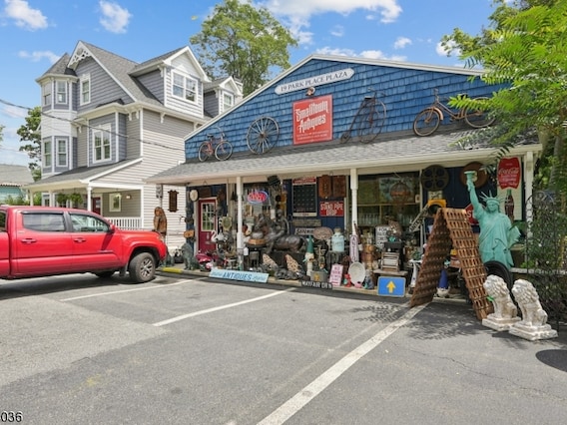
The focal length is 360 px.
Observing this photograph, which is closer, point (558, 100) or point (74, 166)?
point (558, 100)

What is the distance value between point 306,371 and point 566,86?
581 centimetres

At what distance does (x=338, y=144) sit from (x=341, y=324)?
593 centimetres

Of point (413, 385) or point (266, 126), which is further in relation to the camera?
point (266, 126)

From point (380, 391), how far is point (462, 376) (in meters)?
0.97

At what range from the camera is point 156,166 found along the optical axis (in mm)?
18139

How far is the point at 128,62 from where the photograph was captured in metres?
21.4

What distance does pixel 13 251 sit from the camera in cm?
690

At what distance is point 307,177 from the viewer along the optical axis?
10.7 m

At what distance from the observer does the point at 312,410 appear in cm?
302

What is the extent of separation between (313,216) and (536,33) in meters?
6.62

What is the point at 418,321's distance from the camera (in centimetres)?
555

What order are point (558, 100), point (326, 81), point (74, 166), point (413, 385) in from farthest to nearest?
point (74, 166) → point (326, 81) → point (558, 100) → point (413, 385)

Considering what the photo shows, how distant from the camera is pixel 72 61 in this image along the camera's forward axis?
2003 cm

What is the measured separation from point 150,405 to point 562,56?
6.80 m

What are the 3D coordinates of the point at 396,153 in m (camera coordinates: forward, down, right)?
(7.95, -1.34, 2.55)

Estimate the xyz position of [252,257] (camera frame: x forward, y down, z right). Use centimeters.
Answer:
(999, 127, -88)

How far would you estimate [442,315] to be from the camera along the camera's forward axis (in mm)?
5884

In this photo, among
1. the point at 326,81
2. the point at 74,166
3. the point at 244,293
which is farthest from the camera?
the point at 74,166

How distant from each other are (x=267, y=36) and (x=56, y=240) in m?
28.1

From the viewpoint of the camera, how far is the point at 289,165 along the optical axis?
928 cm

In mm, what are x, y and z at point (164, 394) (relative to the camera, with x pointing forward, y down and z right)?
(3291, 1681, -1100)

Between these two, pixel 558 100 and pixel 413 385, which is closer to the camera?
pixel 413 385
